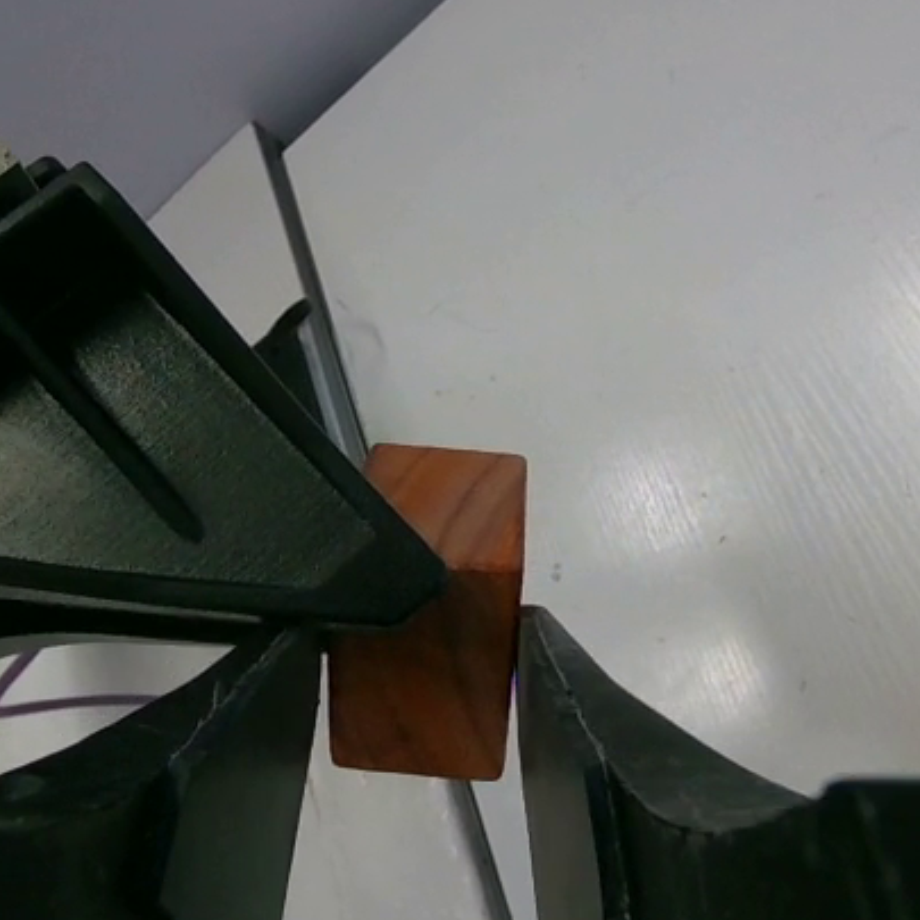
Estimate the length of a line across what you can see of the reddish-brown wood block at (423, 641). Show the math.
Physical span ≈ 5.6 cm
Opposite edges: (411, 774), (441, 450)
Span in the image = √((441 − 411)² + (774 − 450)²) = 325 px
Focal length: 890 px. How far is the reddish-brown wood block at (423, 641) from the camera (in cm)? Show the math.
Distance = focal length × physical span / span in the image = 890 × 5.6 / 325 = 15.3 cm
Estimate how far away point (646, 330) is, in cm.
44.2
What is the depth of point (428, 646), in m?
0.14
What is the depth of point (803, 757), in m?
0.36
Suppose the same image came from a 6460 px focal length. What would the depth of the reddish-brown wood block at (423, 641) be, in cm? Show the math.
Distance = focal length × physical span / span in the image = 6460 × 5.6 / 325 = 111.3 cm
